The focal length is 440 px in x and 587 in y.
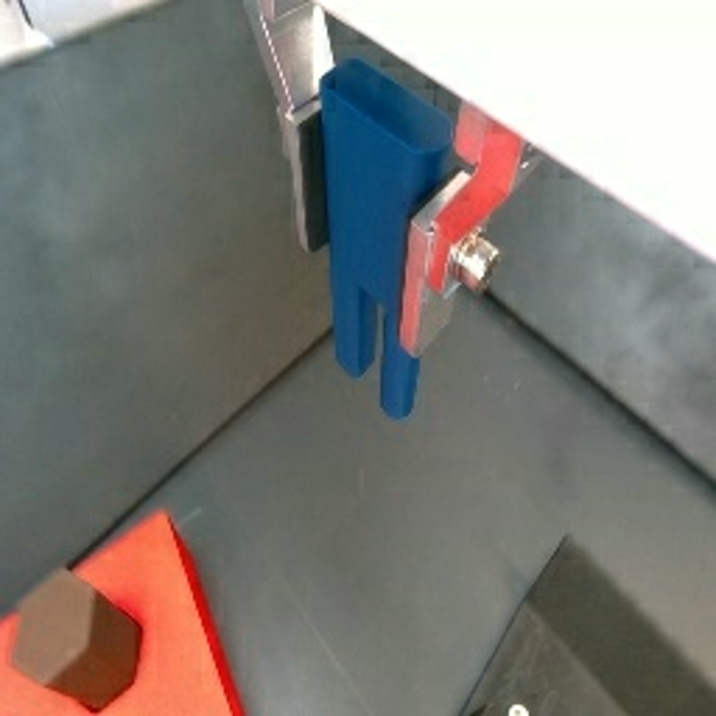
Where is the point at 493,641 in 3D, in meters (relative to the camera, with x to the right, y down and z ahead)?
(0.087, 0.129, 0.262)

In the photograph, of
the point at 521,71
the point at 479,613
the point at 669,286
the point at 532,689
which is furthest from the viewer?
the point at 669,286

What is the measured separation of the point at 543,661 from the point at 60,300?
331 millimetres

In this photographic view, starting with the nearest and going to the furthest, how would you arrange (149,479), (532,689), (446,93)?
(532,689) < (149,479) < (446,93)

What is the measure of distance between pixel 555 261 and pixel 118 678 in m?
0.360

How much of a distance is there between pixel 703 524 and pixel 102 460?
15.99 inches

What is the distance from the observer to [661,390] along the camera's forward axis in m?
0.319

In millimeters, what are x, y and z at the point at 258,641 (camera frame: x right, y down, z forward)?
(-55, 128, 261)

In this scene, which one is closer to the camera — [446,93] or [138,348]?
[138,348]

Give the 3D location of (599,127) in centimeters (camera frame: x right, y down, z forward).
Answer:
(3.7, -2.6, 6.4)

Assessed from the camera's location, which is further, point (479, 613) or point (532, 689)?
point (479, 613)

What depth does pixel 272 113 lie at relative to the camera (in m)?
0.332

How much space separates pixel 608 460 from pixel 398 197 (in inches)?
11.28

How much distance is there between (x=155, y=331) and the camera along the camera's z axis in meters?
0.294

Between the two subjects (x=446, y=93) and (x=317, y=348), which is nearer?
(x=317, y=348)

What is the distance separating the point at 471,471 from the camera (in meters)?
0.315

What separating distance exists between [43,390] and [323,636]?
203 millimetres

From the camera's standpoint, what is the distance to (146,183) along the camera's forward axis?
0.945 feet

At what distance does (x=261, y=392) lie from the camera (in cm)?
34.3

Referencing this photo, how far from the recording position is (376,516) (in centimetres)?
29.8

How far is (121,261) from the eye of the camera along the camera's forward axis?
0.282 meters

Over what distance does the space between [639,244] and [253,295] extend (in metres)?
0.294

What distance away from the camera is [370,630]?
26.5 centimetres
